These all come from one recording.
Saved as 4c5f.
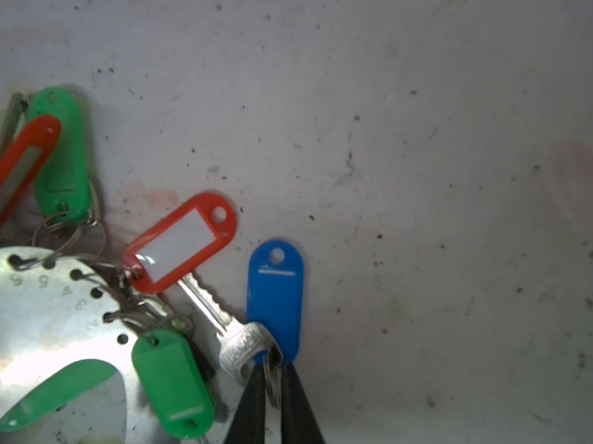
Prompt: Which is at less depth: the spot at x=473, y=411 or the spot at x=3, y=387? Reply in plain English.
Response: The spot at x=3, y=387 is closest.

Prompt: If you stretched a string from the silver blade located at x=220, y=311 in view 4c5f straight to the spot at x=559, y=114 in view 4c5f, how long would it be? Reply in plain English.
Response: That's roughly 148 mm.

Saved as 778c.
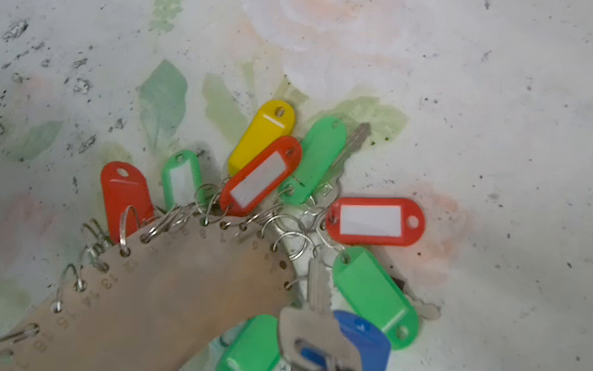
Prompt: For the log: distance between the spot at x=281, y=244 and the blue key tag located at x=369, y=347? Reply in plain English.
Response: Approximately 59 mm.

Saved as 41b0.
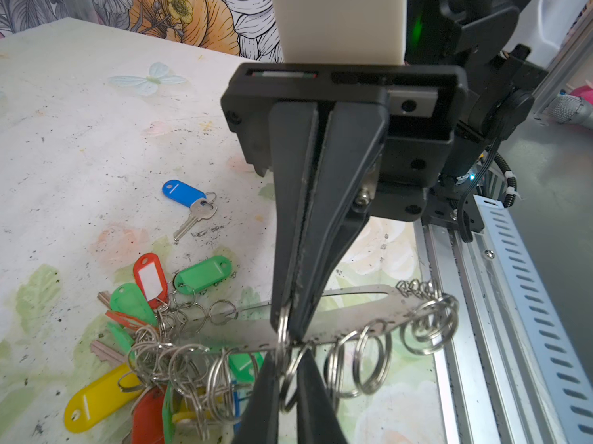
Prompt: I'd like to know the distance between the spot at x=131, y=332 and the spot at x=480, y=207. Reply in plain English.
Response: Around 394 mm, point to point.

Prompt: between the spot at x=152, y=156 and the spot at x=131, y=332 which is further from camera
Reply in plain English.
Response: The farther one is the spot at x=152, y=156.

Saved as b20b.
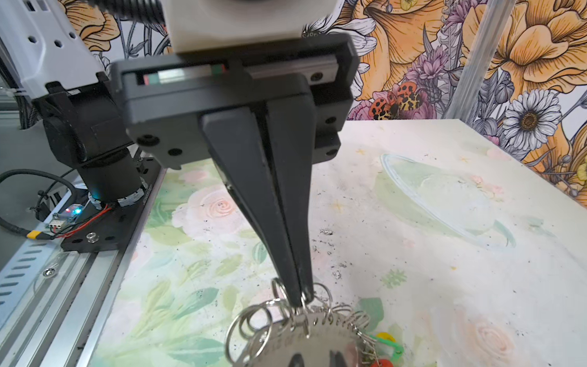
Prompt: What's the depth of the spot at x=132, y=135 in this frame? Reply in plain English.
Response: Estimated at 108 mm.

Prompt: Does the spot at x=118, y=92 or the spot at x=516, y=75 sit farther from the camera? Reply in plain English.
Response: The spot at x=516, y=75, it's more distant.

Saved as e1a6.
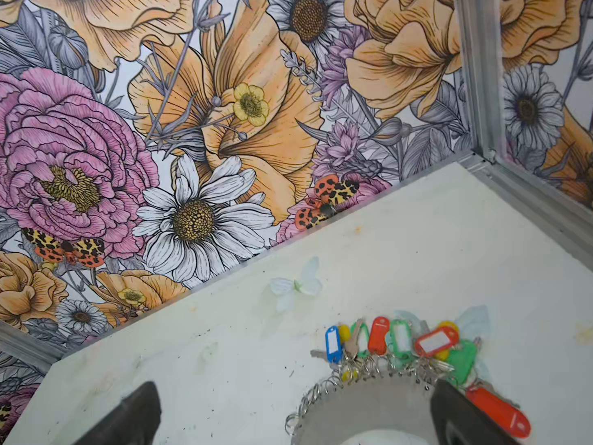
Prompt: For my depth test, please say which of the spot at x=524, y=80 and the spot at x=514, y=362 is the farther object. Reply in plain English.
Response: Looks like the spot at x=524, y=80.

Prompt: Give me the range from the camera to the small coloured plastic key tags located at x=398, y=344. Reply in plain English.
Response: It's 314 mm away.

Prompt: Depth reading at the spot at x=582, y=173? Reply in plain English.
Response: Estimated at 358 mm.

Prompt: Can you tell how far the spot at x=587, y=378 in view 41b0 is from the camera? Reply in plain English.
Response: About 230 mm from the camera.

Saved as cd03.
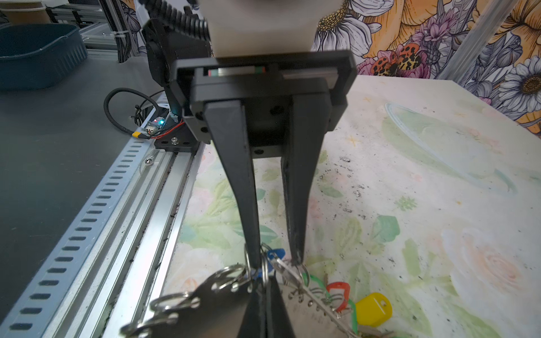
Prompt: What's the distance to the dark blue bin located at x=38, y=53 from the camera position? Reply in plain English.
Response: About 379 mm.

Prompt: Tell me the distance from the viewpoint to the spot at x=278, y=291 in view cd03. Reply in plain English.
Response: Estimated at 77 mm.

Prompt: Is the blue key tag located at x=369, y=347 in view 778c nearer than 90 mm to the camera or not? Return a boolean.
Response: False

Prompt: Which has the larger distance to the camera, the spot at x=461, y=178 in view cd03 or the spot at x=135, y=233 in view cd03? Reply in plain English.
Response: It would be the spot at x=461, y=178 in view cd03.

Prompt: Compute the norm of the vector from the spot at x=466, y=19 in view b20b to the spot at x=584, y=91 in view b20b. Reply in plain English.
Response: That's roughly 300 mm.

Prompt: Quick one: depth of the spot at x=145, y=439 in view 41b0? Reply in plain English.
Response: 152 mm.

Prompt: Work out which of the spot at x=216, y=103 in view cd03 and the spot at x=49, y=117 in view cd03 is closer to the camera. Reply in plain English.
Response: The closer one is the spot at x=216, y=103 in view cd03.

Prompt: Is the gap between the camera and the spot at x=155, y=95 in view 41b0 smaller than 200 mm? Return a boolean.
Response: False

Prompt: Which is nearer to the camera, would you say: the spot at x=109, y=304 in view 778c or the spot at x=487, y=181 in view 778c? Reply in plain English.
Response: Looks like the spot at x=109, y=304 in view 778c.

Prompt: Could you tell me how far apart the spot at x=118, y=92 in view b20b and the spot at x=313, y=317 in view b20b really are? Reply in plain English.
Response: It comes to 112 mm.

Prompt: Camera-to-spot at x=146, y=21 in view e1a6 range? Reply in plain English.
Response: Depth: 403 mm.

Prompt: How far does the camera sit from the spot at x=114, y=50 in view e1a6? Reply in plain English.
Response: It's 418 mm away.

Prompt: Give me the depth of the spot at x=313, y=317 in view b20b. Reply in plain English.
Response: Around 107 mm.

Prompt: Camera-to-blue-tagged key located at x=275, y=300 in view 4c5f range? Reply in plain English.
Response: 98 mm or so.

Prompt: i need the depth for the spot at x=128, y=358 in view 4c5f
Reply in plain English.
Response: About 91 mm from the camera.

